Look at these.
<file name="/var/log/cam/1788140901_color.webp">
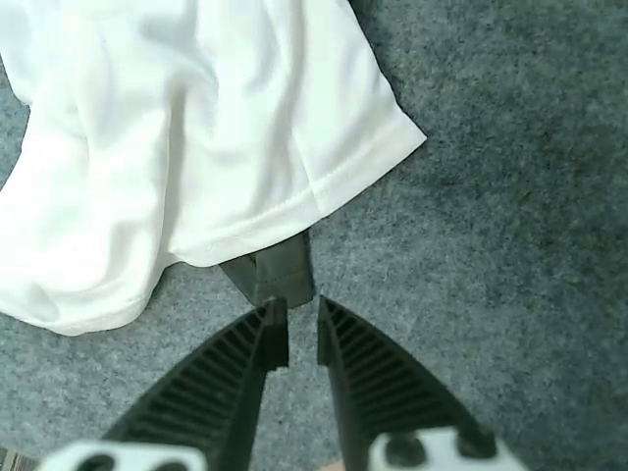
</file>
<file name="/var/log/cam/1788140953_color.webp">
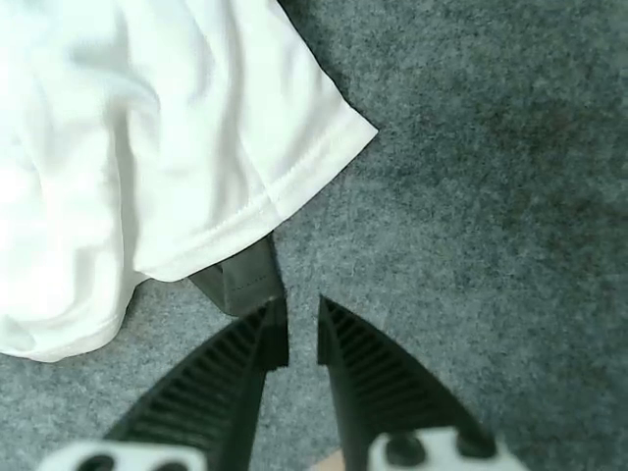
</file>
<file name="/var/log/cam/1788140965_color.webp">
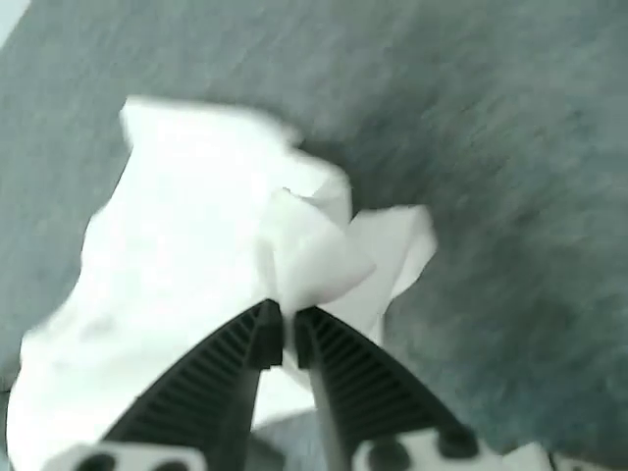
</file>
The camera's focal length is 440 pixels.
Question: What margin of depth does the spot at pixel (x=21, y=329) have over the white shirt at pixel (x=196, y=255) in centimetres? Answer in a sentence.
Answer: With the white shirt at pixel (x=196, y=255) set to zero depth, the spot at pixel (x=21, y=329) sits at 5.8 centimetres.

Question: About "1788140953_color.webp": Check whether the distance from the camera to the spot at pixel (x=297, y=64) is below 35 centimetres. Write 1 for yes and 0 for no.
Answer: 1

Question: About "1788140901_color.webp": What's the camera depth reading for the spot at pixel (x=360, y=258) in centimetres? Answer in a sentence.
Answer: From the lens, the spot at pixel (x=360, y=258) is about 23.5 centimetres away.

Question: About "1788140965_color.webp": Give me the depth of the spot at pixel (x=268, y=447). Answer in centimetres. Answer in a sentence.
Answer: From the lens, the spot at pixel (x=268, y=447) is about 28.0 centimetres away.

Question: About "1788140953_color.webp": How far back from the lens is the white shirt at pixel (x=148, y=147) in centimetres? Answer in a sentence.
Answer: The white shirt at pixel (x=148, y=147) appears at a camera distance of 19.7 centimetres.

